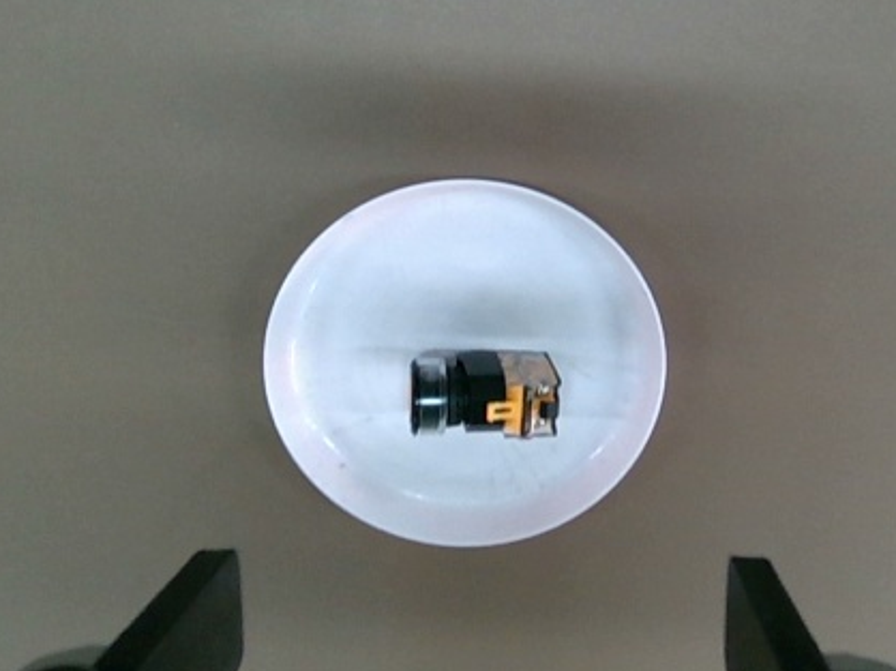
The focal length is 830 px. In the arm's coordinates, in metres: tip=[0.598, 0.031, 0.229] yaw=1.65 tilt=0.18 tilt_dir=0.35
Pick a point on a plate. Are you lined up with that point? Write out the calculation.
Plate: at (446, 262)
Where the gripper would land: (491, 263)
Error right in the picture: about -0.020 m
Error up in the picture: about 0.001 m
Picture right, in the arm's axes = (cos(yaw), sin(yaw)) = (cos(1.65), sin(1.65)) = (-0.079, 0.997)
Picture up, in the arm's axes = (-sin(yaw), cos(yaw)) = (-0.997, -0.079)
Move = error right * picture right + error up * picture up = -0.020 * (-0.079, 0.997) + 0.001 * (-0.997, -0.079) = (0.001, -0.020) m
New position = tip + move = (0.598, 0.031) + (0.001, -0.020) = (0.599, 0.011) m
Distance to move = sqrt(0.001^2 + (-0.020)^2) = 0.02002 m
Lined up (within 0.02 m)? 0.02002 >= 0.02, so no
